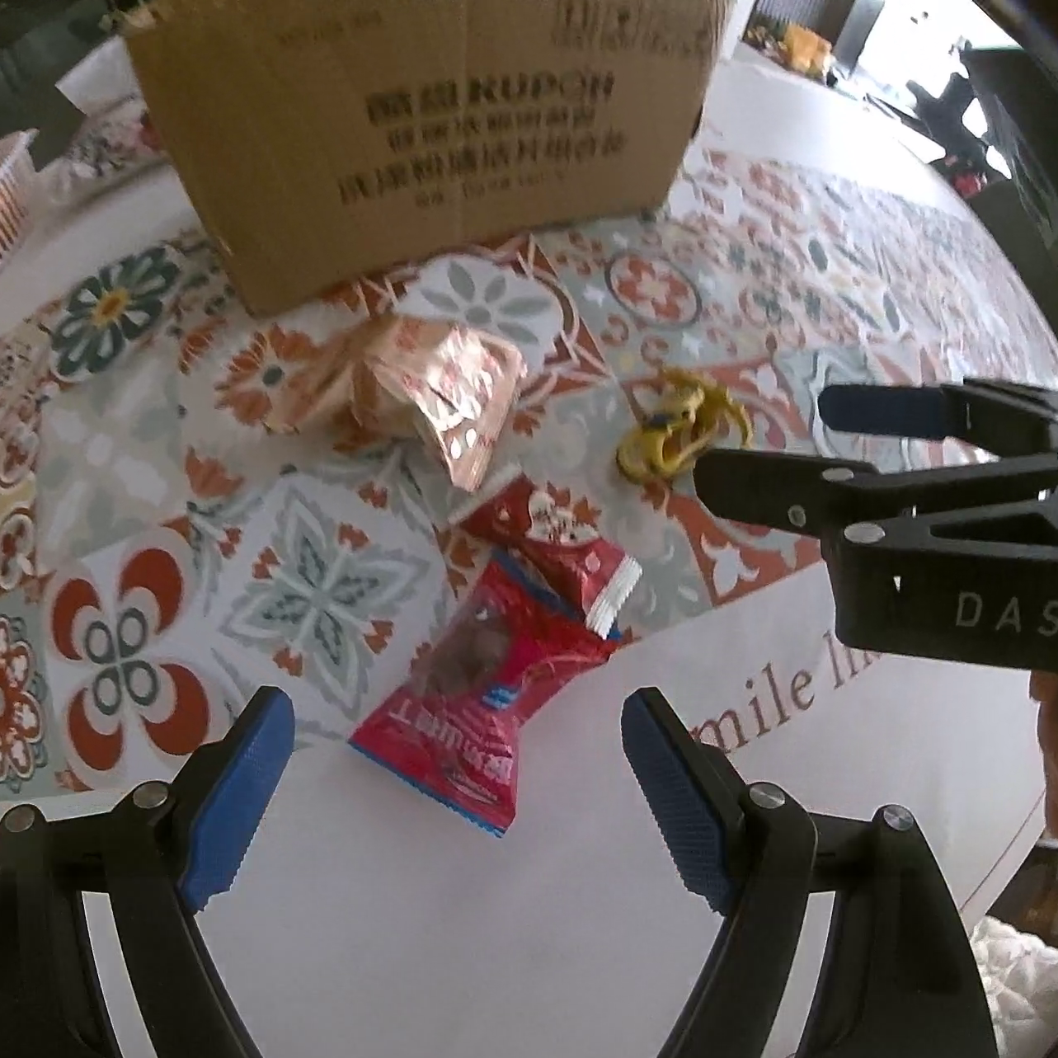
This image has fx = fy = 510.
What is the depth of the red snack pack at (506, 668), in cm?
15.8
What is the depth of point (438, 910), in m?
0.15
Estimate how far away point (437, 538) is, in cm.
18.4
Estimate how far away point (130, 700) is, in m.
0.17
